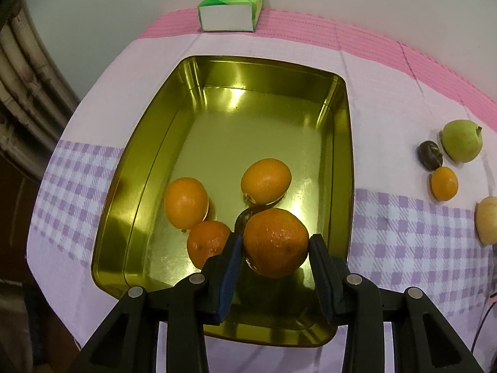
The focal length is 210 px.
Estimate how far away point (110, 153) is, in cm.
18.5
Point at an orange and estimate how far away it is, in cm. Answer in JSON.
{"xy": [274, 235], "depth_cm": 10.9}
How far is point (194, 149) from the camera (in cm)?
19.4
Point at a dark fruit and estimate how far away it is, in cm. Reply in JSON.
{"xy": [430, 157], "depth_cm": 19.9}
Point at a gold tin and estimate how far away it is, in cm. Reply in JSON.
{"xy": [223, 113], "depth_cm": 21.2}
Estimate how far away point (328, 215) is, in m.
0.180
